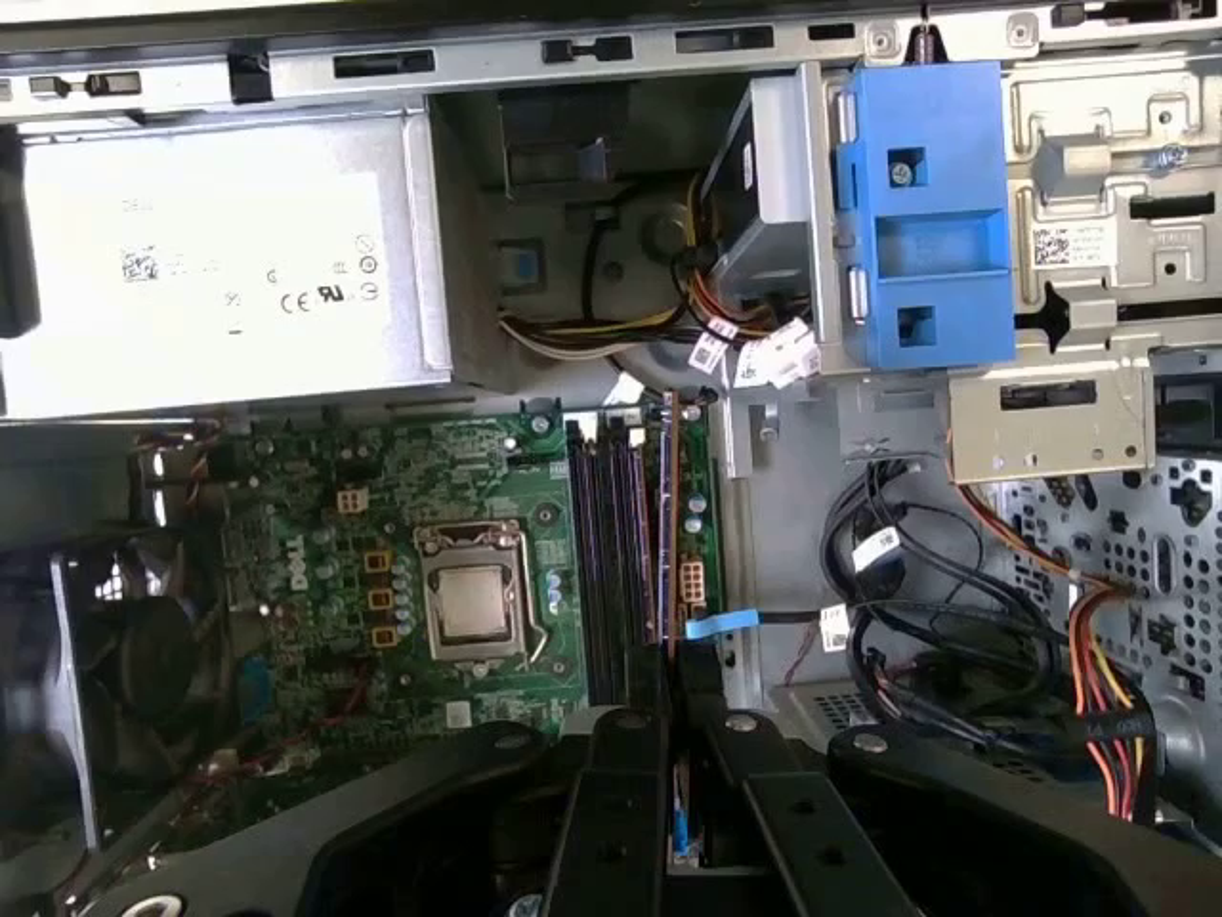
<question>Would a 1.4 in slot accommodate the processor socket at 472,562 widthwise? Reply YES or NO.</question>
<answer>NO.</answer>
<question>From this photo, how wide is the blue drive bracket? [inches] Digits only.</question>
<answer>1.8</answer>
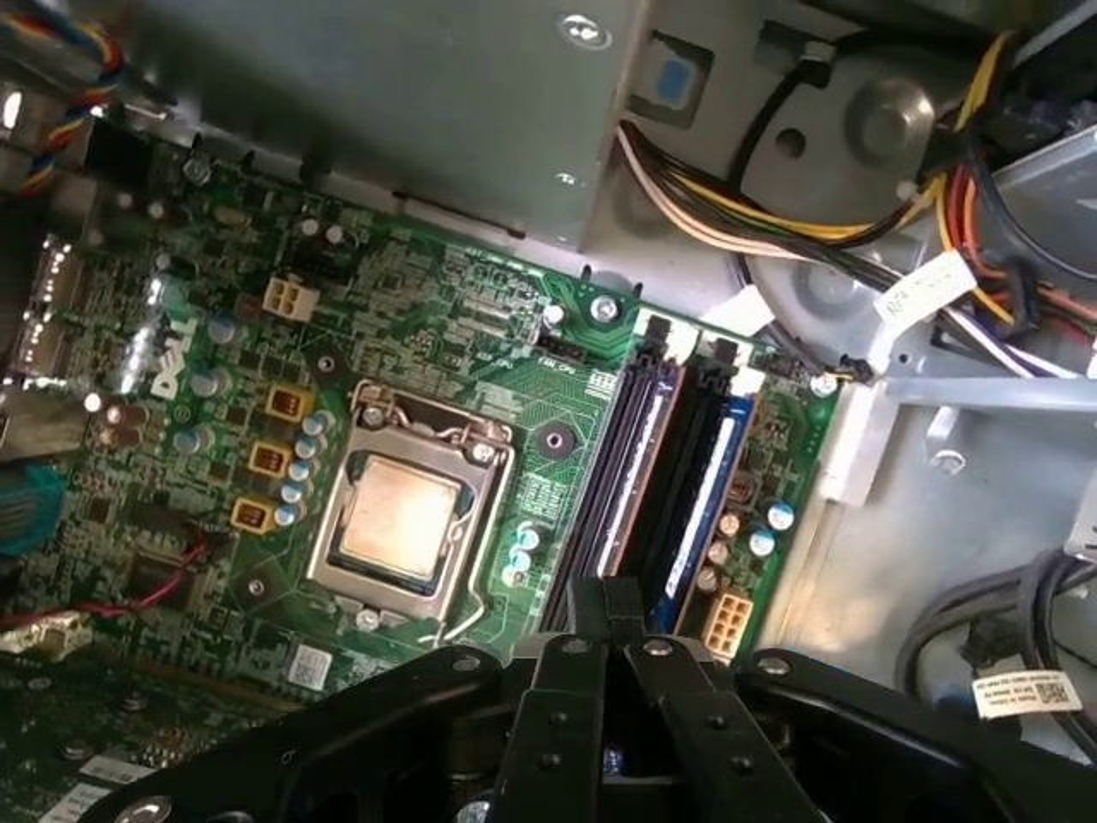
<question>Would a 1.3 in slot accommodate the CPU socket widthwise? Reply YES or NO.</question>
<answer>NO.</answer>
